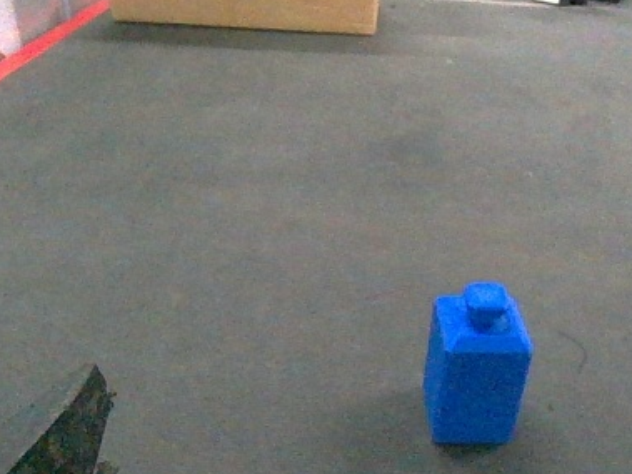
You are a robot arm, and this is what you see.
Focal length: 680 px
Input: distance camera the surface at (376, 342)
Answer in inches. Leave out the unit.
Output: 17.5
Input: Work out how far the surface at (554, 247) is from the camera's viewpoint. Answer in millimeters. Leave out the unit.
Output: 555
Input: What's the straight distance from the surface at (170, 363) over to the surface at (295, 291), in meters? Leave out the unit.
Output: 0.110
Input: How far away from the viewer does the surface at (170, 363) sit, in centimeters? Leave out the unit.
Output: 42.6
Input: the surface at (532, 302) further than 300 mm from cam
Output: Yes
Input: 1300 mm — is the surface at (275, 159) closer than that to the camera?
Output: Yes
